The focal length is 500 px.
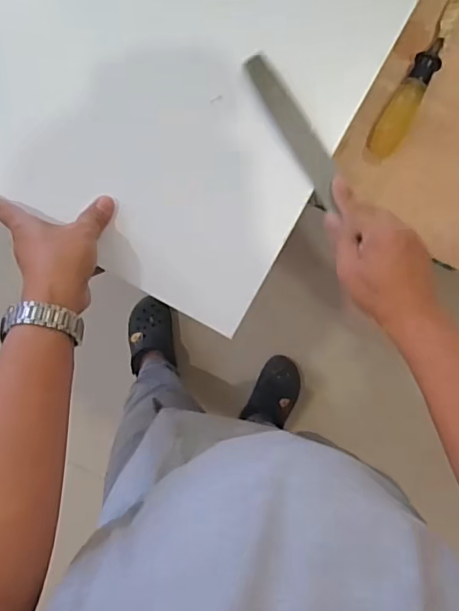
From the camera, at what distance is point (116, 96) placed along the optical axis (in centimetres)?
50.6

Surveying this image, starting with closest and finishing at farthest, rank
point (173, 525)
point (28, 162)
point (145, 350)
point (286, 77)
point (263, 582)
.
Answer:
1. point (263, 582)
2. point (173, 525)
3. point (28, 162)
4. point (286, 77)
5. point (145, 350)

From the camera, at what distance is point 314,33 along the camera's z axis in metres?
0.54

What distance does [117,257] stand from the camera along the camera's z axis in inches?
19.68

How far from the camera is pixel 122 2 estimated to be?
0.50m

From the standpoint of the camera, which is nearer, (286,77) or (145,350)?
(286,77)

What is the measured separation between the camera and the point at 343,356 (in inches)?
49.56

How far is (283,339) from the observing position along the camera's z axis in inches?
50.40

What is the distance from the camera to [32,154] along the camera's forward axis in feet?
1.62

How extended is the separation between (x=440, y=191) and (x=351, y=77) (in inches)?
6.47

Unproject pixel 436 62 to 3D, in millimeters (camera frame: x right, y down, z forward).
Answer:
(218, -257, 509)

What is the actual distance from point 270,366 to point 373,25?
33.84 inches

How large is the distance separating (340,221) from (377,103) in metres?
0.16

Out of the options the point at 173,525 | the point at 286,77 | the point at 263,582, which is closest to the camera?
the point at 263,582

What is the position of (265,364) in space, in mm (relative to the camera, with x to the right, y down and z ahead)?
(89, 143, 1272)

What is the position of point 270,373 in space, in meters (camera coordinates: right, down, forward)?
(0.102, 0.163, 1.244)

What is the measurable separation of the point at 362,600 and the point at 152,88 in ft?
1.54

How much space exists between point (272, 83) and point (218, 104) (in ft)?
0.20

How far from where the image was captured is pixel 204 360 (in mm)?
1286

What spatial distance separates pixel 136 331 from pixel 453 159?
2.887ft

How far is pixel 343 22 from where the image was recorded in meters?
0.54

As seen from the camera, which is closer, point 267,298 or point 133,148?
point 133,148

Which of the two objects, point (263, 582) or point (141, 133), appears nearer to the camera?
point (263, 582)
